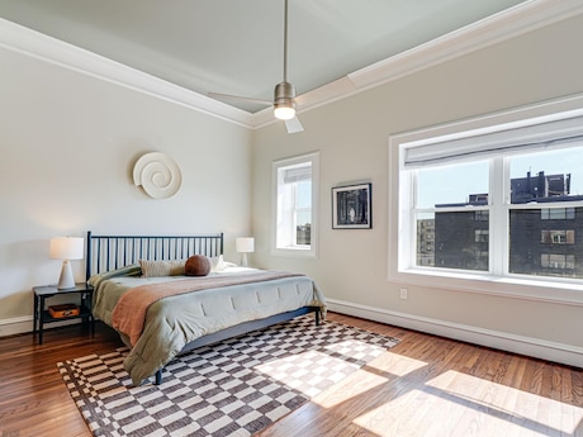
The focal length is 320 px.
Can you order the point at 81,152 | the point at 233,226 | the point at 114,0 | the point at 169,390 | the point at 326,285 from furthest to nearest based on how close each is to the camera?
the point at 233,226, the point at 326,285, the point at 81,152, the point at 114,0, the point at 169,390

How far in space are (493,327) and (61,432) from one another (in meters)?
3.50

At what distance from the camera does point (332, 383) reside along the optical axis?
2344 millimetres

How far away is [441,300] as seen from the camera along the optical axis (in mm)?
3402

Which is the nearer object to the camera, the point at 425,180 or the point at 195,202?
the point at 425,180

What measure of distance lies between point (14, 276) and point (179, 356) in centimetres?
197

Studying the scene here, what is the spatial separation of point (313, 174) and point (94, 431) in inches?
145

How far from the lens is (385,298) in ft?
12.5

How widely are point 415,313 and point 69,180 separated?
416 centimetres

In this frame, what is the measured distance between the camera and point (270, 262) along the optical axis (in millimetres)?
5155

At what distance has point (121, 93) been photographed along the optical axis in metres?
3.98

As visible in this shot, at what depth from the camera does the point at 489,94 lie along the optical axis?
3.16m

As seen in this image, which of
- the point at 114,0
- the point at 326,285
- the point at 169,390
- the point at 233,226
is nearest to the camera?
the point at 169,390

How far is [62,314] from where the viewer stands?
3.13 m

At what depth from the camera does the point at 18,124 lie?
3241 millimetres

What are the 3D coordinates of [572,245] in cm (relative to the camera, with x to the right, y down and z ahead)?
(247, 24, 286)

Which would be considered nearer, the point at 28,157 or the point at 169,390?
the point at 169,390

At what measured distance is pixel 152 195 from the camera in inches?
166

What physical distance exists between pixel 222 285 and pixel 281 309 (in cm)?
69

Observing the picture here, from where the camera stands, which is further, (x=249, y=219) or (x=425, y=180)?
(x=249, y=219)

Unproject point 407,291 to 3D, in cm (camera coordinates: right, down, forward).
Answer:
(132, 85, 363)

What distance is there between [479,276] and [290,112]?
250 cm

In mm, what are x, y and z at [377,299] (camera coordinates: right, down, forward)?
(1038, 998, 3879)
